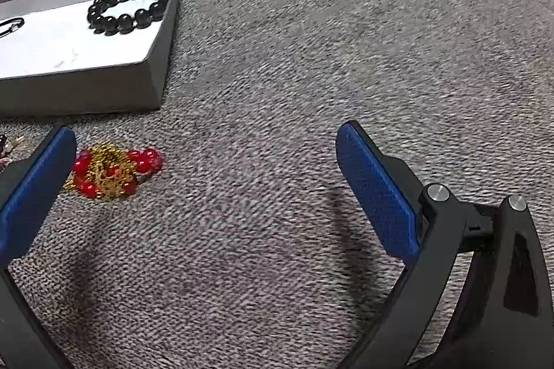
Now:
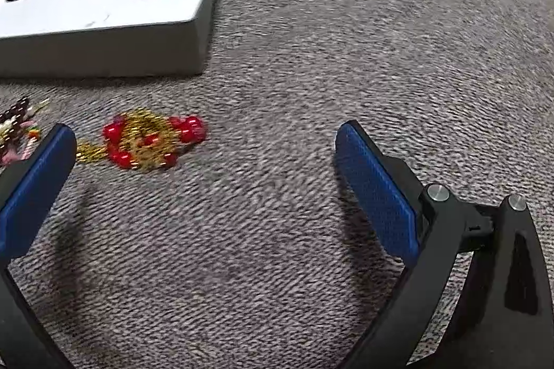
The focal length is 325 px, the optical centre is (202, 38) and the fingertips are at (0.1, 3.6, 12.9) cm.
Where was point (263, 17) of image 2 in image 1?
[217, 50]
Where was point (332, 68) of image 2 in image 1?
[280, 97]
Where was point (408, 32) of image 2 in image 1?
[359, 54]
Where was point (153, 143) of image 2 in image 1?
[115, 174]
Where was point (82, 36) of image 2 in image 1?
[51, 77]
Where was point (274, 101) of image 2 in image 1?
[223, 131]
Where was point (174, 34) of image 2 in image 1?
[130, 74]
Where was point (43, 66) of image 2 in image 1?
[18, 105]
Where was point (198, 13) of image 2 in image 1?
[150, 53]
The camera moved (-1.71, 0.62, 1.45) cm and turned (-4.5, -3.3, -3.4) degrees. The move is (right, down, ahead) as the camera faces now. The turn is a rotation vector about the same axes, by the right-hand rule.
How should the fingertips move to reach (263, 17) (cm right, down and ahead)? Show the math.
Same point in image 1: (217, 50)
Lens distortion: small
With the camera's turn undone = (217, 50) rotated by (4.5, 3.3, 3.4) degrees = (236, 26)
Shift in x = 236 - 263 = -27 px
Pixels from centre = 236 - 202 = 34 px
Depth = (focal length * move right - pixels from centre * move ahead) / shift = (325 * (-1.71) - 34 * 1.45) / (-27) = (-555.75 - 49.3) / (-27) = -605.05 / (-27) = 22.4 cm
Right of the camera = (x - centre x) * depth / focal length = (263 - 202) * 22.4 / 325 = 4.2 cm
Down from the camera = (y - centre y) * depth / focal length = (17 - 38) * 22.4 / 325 = -1.4 cm
Offset = (right, down, depth) - fingertips = (4.2, -1.4, 22.4) - (0.1, 3.6, 12.9) = (4.1, -5.0, 9.5) cm
Is that point where the fingertips would close? no
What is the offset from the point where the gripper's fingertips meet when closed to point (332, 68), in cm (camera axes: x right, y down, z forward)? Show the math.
Same point in image 1: (280, 97)
Lens distortion: too large to triangulate
Estimated depth ~ 16.6 cm
Right of the camera ~ 7.1 cm
Down from the camera ~ 1.7 cm
Offset = (right, down, depth) - fingertips = (7.1, 1.7, 16.6) - (0.1, 3.6, 12.9) = (7.0, -1.9, 3.7) cm
Is that point where the fingertips would close? no
